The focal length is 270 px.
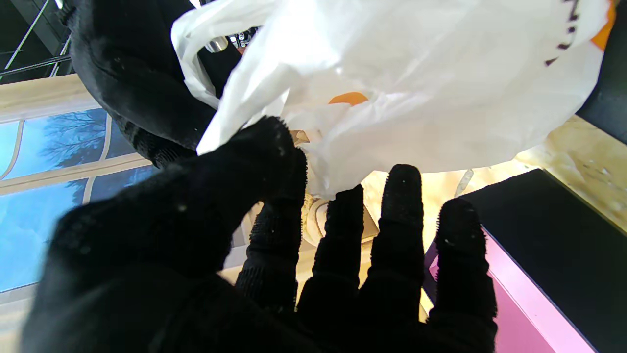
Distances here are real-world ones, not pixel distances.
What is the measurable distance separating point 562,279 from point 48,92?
49.16 inches

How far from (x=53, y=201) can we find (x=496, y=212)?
0.79 meters

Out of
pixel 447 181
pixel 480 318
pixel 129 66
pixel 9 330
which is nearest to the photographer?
pixel 480 318

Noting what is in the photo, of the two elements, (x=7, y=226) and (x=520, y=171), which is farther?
(x=7, y=226)

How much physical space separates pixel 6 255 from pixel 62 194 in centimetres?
14.6

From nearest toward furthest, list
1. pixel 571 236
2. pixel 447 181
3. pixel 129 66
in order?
pixel 129 66, pixel 571 236, pixel 447 181

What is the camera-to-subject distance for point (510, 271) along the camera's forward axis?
25.0 cm

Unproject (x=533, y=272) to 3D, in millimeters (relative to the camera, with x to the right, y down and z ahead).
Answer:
(122, 50, 145)

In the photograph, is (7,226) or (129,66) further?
(7,226)

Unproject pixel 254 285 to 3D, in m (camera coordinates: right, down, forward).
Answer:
(-0.020, 0.038, 0.098)

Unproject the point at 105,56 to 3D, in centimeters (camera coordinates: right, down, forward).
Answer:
(-10.1, -6.1, 12.9)

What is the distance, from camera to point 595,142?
0.531ft

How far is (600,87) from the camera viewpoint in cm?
13.2

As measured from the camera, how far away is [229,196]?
6.1cm

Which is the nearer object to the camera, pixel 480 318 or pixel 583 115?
pixel 480 318

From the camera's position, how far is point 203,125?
0.460ft

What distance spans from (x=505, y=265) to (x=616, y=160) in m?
0.14

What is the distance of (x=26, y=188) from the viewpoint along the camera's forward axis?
60.9 centimetres

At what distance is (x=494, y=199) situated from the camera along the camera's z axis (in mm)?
181

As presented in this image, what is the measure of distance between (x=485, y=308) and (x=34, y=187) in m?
0.87

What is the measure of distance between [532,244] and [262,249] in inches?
6.22

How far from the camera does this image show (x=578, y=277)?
0.465 feet

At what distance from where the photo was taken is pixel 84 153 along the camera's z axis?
0.69 meters
